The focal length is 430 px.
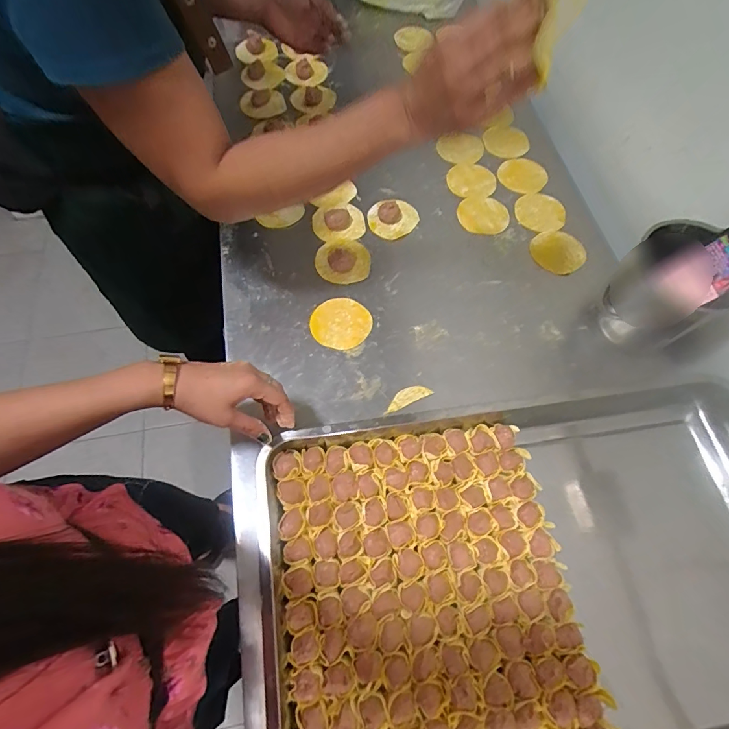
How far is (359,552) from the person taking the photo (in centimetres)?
45.4

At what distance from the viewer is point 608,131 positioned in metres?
0.652

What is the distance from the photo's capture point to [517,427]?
1.710 ft

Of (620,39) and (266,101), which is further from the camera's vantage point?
(266,101)

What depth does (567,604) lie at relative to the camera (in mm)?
431

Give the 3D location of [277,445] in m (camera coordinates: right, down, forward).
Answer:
(-0.099, 0.091, 0.486)

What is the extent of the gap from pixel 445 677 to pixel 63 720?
0.337m

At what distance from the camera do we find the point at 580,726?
1.278 ft

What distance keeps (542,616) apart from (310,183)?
500mm

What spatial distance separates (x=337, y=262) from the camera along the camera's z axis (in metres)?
0.633

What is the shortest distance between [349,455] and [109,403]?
250 millimetres

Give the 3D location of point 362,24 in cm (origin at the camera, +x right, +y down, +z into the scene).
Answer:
(-0.3, -70.9, 89.6)

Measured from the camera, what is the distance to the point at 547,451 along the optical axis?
906 millimetres

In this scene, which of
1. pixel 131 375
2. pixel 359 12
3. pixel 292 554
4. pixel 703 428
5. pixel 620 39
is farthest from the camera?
pixel 359 12

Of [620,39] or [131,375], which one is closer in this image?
[131,375]

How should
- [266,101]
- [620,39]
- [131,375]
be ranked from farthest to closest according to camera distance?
[266,101] → [620,39] → [131,375]

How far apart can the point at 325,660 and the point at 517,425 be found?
0.329m

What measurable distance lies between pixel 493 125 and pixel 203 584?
81.1 cm

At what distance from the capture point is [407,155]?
0.718 m

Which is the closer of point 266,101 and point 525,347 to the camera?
point 525,347

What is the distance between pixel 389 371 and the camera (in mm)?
578

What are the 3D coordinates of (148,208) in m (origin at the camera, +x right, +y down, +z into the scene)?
(-0.300, -0.217, 0.597)

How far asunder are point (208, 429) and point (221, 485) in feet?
0.600
